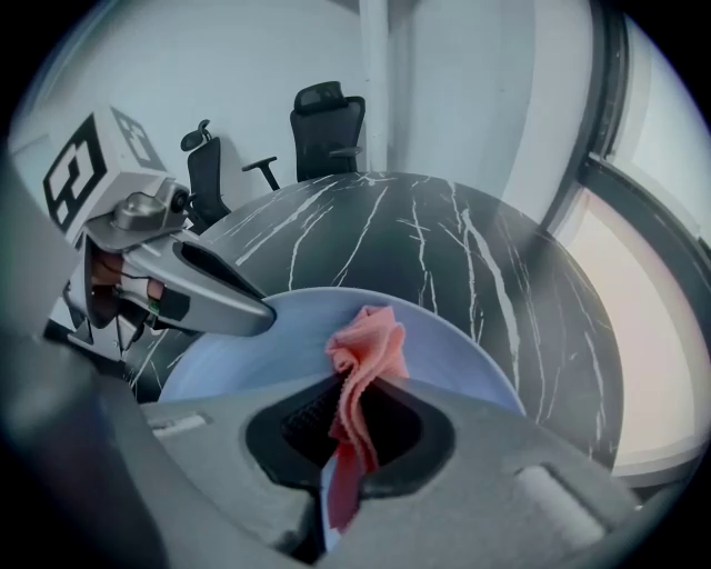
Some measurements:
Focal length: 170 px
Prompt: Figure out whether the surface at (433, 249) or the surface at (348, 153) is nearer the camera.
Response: the surface at (433, 249)

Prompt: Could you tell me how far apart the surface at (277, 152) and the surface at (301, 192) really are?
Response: 972 mm

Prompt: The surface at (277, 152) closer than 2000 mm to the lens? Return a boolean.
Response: true

